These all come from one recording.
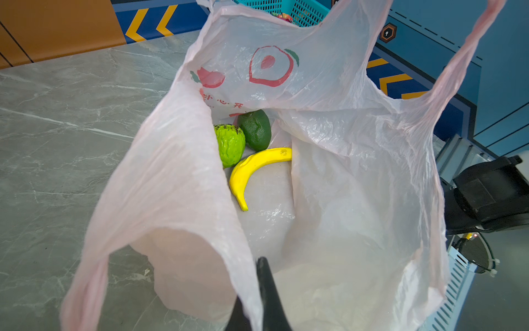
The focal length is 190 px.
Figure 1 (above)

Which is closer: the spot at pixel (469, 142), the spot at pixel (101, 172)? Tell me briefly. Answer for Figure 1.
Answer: Closer: the spot at pixel (101, 172)
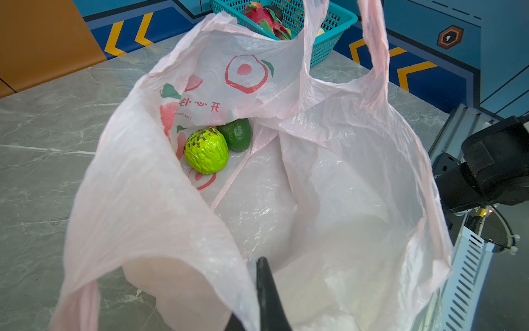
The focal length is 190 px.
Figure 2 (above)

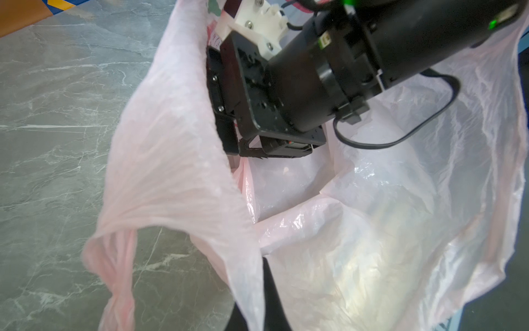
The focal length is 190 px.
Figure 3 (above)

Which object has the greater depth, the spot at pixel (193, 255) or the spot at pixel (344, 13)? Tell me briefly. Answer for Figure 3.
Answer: The spot at pixel (193, 255), it's more distant.
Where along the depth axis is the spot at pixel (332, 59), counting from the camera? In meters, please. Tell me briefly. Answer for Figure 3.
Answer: 0.099 metres or so.
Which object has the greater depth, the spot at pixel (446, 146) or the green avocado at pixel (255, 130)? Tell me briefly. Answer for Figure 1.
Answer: It's the spot at pixel (446, 146).
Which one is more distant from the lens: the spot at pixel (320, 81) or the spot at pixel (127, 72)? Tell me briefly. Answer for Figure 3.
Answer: The spot at pixel (127, 72) is the more distant one.
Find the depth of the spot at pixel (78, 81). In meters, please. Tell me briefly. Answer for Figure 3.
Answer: Around 0.331 metres.
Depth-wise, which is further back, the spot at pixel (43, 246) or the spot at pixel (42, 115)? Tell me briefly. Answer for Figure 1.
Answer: The spot at pixel (42, 115), by depth.
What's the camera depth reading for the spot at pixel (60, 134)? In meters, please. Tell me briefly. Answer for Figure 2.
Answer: I'd say 0.361 metres.
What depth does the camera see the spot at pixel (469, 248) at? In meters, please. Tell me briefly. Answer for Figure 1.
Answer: The spot at pixel (469, 248) sits about 0.351 metres away.
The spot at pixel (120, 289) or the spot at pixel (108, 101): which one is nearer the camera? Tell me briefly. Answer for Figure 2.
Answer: The spot at pixel (120, 289), I think.
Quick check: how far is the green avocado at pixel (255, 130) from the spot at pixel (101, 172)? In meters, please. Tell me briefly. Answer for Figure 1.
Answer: I'd say 0.268 metres.
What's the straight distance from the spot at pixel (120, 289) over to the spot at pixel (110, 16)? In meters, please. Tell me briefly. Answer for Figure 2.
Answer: Looks like 0.582 metres.
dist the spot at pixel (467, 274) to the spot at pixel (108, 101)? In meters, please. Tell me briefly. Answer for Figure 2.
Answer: roughly 0.723 metres
